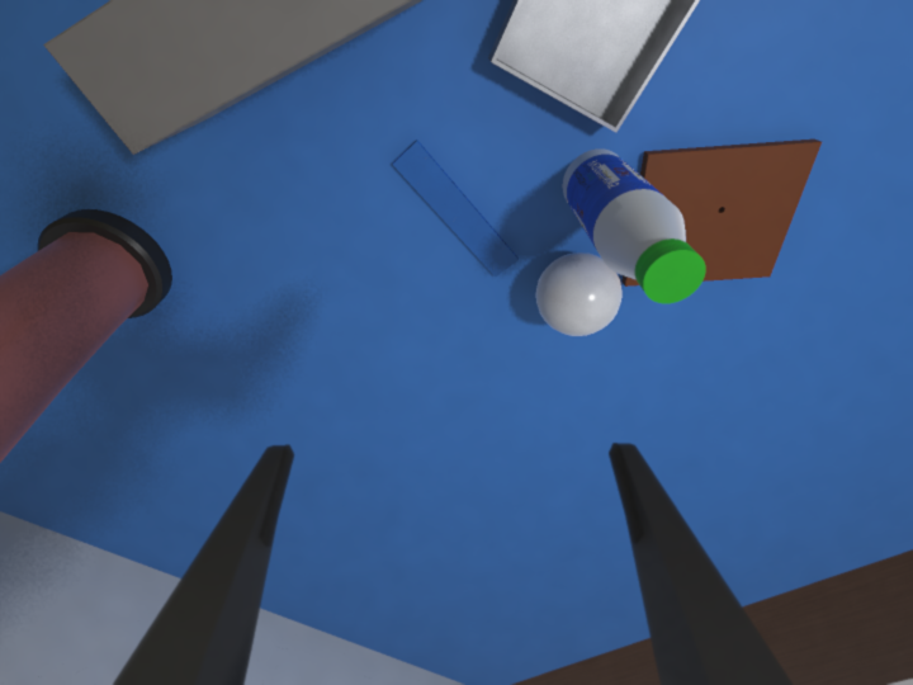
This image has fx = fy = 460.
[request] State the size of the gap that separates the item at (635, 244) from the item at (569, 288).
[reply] 0.023 m.
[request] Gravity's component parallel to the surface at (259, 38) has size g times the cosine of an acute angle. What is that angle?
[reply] 90 deg.
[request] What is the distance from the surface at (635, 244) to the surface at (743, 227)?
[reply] 0.187 m.
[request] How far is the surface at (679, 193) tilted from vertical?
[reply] 90 deg.
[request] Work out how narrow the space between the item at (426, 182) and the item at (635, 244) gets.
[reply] 0.057 m.
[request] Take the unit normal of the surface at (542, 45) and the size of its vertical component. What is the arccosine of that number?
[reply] 0 deg.
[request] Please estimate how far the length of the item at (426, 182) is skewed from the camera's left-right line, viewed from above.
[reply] 49 deg.
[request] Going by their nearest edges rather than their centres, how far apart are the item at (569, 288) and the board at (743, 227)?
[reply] 0.020 m.
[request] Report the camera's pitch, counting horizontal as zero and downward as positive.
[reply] 54 deg.
